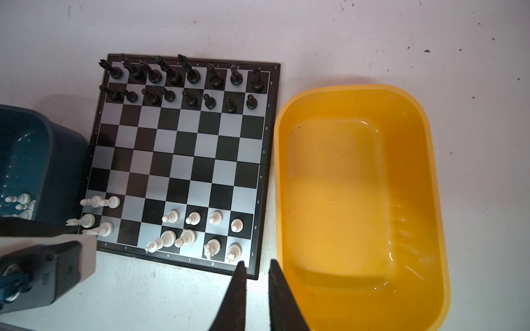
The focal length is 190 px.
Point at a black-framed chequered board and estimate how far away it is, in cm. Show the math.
Position in the image: (174, 155)
Edges: (89, 152), (269, 171)
Apparent size = sqrt((269 - 89)^2 + (171 - 152)^2) = 181 px
Actual size: about 27.7 cm
Depth = focal length * actual size / apparent size = 190 * 27.7 / 181 = 29.1 cm
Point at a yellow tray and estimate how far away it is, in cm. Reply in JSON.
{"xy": [363, 259], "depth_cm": 24.5}
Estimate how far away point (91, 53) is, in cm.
32.6
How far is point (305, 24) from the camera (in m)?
0.294
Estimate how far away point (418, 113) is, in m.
0.198
